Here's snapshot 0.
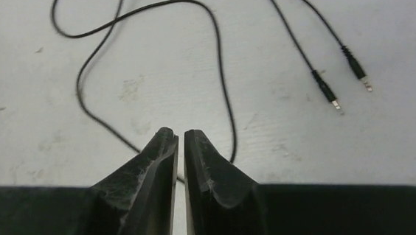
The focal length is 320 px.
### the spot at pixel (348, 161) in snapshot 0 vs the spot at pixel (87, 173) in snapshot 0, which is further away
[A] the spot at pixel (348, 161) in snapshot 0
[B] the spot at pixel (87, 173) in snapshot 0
B

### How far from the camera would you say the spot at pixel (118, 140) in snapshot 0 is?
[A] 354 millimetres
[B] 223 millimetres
A

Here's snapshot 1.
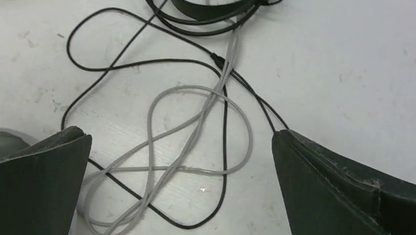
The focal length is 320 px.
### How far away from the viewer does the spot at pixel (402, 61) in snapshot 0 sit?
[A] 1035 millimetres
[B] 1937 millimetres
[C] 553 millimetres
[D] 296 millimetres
D

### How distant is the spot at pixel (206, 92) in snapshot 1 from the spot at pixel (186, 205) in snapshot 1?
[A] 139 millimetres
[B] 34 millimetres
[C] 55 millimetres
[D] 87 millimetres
A

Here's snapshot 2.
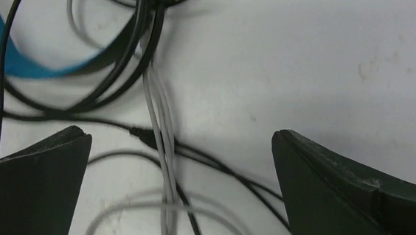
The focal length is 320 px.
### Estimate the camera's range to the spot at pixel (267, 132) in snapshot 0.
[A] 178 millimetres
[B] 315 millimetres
B

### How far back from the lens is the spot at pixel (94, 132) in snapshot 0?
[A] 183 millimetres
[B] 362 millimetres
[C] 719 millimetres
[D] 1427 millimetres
B

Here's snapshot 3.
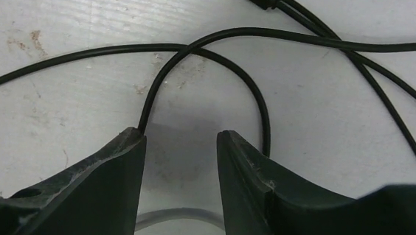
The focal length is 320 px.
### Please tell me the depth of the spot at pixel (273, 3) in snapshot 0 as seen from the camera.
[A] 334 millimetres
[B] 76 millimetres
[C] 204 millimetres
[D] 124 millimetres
A

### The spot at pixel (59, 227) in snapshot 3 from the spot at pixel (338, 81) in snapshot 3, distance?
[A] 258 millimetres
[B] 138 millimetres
B

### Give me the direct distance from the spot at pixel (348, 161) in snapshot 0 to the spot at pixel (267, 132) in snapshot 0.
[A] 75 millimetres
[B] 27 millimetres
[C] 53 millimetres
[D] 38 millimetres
A

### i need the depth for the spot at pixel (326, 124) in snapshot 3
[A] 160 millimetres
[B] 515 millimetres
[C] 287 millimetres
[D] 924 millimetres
A

